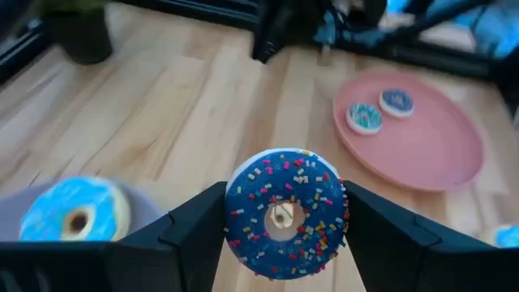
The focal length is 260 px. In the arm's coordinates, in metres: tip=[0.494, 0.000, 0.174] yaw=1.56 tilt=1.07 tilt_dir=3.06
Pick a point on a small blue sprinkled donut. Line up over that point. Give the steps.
Small blue sprinkled donut: at (285, 178)
Where the gripper would land: (285, 194)
Offset right in the picture ~ -0.004 m
Offset up in the picture ~ -0.005 m, after correcting for the viewing angle (in raw pixels, the point is above the landing spot)
Picture right, in the arm's axes = (cos(yaw), sin(yaw)) = (cos(1.56), sin(1.56)) = (0.011, 1.000)
Picture up, in the arm's axes = (-sin(yaw), cos(yaw)) = (-1.000, 0.011)
Move = offset right * picture right + offset up * picture up = -0.004 * (0.011, 1.000) + (-0.005) * (-1.000, 0.011) = (0.005, -0.004) m
New position = tip + move = (0.494, 0.000) + (0.005, -0.004) = (0.499, -0.004) m
Length of the move = sqrt(0.005**2 + (-0.004)**2) = 0.006 m
Already lined up (within 0.02 m)? 0.006 < 0.02, so yes
